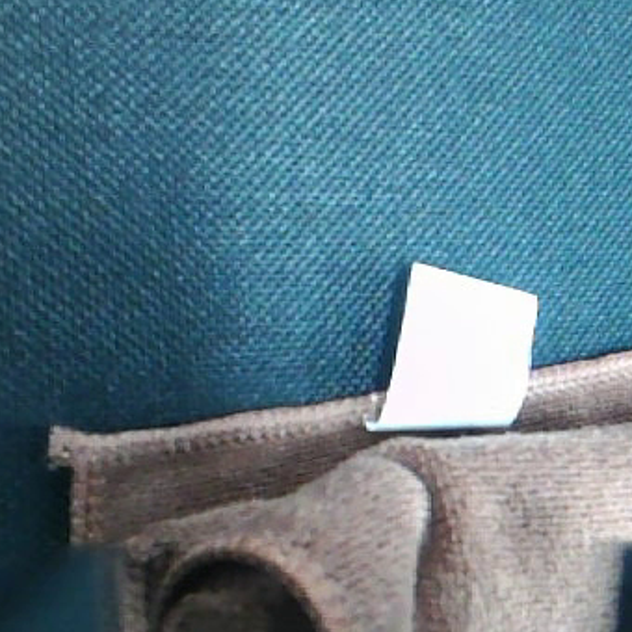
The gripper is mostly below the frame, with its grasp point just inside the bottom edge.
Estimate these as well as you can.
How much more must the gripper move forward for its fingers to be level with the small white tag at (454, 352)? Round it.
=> about 7 centimeters
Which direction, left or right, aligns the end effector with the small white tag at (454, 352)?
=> right
